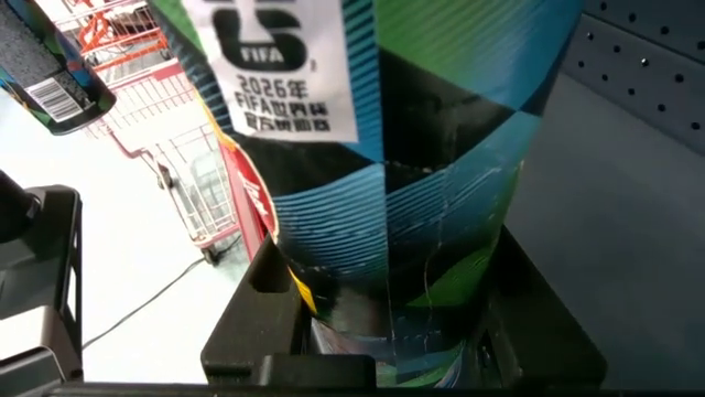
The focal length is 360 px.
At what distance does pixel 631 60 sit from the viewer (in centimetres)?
27.6

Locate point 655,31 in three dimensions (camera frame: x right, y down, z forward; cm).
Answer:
(21.4, -12.0, 25.6)

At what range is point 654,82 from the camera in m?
0.265

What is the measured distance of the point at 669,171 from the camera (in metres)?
0.248

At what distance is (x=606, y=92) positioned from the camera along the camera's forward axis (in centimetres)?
29.9

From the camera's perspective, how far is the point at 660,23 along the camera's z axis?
253 mm

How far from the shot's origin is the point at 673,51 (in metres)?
0.252

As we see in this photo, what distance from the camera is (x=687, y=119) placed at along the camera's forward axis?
0.830 ft

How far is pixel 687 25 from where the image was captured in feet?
0.787

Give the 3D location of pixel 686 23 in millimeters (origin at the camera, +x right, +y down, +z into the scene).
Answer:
(220, -117, 240)

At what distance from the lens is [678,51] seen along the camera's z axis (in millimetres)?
250

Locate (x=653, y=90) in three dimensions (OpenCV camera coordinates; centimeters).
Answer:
(22.2, -8.1, 26.8)
